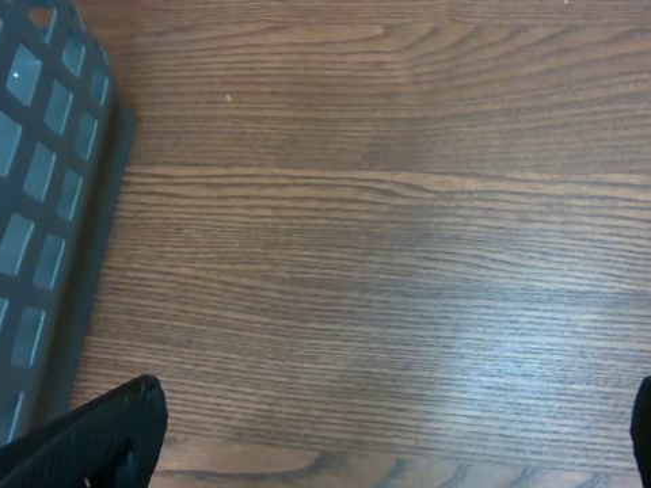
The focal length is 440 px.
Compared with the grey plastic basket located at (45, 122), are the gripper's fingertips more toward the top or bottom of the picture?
bottom
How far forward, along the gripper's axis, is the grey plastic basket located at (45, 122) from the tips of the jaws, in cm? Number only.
13.7
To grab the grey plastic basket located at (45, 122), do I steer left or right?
left
